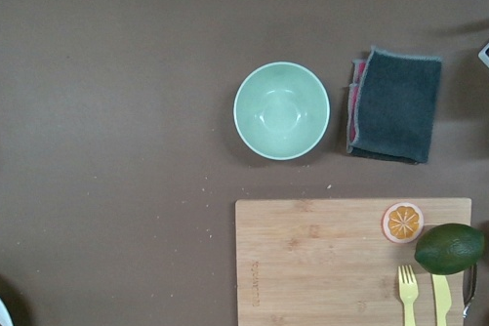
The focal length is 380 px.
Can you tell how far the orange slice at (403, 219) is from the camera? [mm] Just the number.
521
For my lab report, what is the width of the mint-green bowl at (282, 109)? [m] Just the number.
0.120
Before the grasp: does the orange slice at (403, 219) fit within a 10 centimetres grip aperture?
yes
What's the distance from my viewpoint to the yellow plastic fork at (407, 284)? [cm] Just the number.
52.7
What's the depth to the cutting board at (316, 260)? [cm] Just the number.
53.7
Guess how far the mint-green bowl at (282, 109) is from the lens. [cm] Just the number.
51.0
